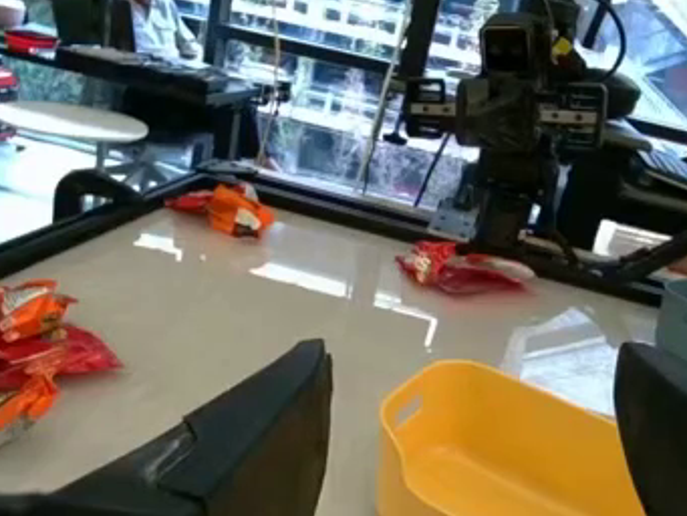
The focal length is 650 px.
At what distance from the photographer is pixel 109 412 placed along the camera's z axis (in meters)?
0.376

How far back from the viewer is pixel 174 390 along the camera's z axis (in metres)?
0.406

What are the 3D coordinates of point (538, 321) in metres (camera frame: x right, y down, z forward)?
(0.188, 0.061, 0.612)

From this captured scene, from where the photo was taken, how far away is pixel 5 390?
0.371 metres

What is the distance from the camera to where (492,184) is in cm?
73.2

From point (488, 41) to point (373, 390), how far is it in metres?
0.330

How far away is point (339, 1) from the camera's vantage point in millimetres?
3314

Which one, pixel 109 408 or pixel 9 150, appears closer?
pixel 109 408

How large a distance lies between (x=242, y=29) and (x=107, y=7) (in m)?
1.167

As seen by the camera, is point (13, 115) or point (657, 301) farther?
point (13, 115)

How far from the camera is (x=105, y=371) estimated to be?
1.348 feet

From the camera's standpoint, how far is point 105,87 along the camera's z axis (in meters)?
2.355

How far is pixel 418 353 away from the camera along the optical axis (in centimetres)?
50.6

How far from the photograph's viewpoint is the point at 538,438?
1.181ft

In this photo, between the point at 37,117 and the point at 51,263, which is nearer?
the point at 51,263

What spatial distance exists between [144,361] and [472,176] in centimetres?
46.6

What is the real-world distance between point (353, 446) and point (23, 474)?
0.558ft

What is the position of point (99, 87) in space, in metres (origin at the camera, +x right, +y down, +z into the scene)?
(-0.850, -0.597, 2.363)

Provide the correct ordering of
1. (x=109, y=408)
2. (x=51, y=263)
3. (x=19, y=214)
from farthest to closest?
(x=19, y=214) > (x=51, y=263) > (x=109, y=408)

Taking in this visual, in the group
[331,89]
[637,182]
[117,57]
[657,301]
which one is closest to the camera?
[657,301]

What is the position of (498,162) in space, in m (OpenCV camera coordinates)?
(0.172, -0.105, 0.709)

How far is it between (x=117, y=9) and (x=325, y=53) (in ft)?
4.036

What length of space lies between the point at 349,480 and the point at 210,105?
6.665 ft
